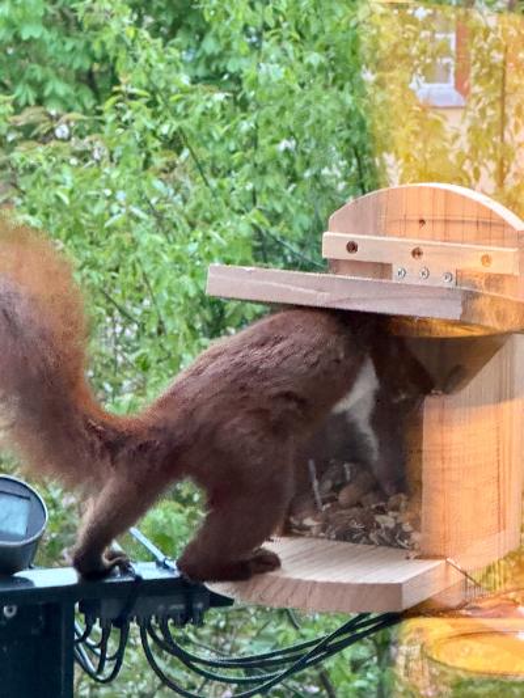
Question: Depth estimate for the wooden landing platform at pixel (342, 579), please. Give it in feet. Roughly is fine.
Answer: ~4 ft

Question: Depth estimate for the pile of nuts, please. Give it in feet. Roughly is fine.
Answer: ~5 ft

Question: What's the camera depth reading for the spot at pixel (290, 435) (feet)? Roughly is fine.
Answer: ~5 ft

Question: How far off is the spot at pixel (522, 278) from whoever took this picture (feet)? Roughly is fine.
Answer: ~5 ft

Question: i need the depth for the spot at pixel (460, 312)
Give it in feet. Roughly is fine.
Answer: ~4 ft

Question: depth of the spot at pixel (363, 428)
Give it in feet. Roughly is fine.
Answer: ~5 ft

